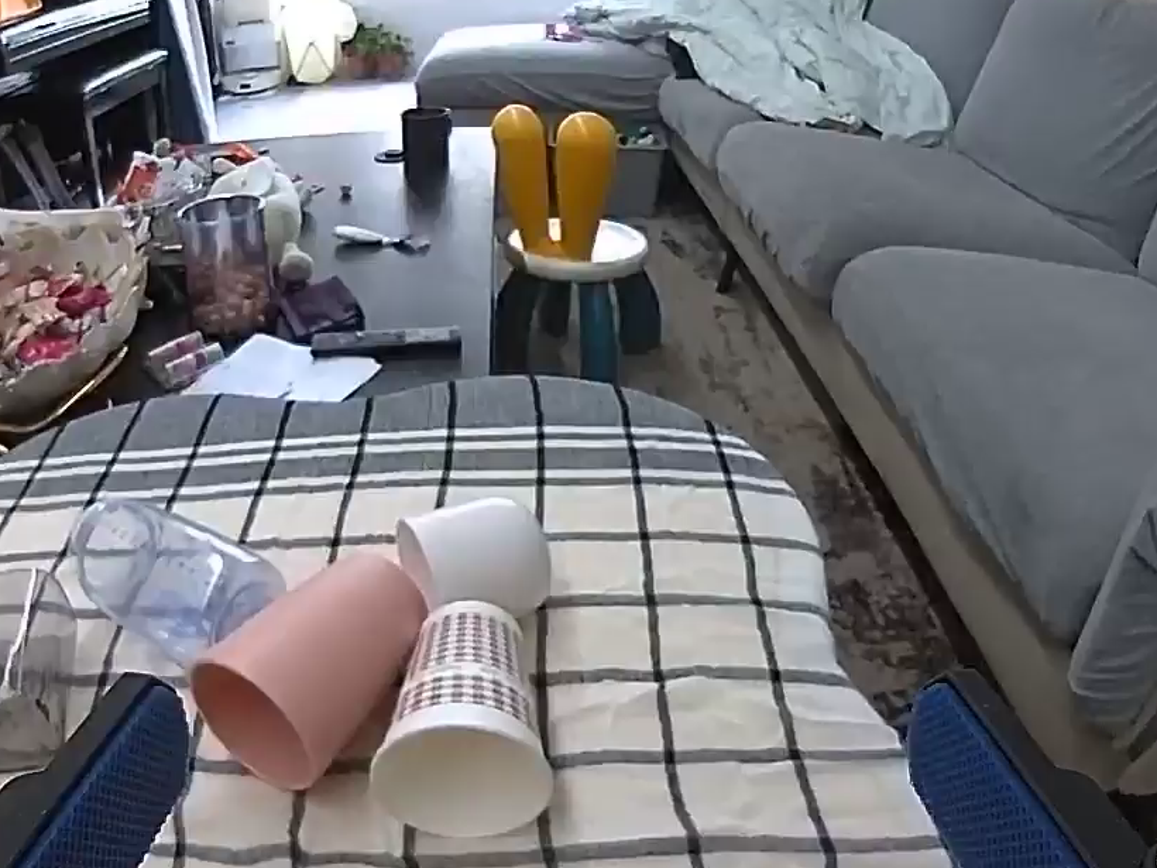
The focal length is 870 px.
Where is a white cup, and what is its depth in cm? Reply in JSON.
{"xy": [483, 546], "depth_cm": 41.5}
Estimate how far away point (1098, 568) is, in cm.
63.7
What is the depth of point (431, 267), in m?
1.085
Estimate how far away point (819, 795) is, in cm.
35.6
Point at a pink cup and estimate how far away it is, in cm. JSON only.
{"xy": [311, 668], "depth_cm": 34.5}
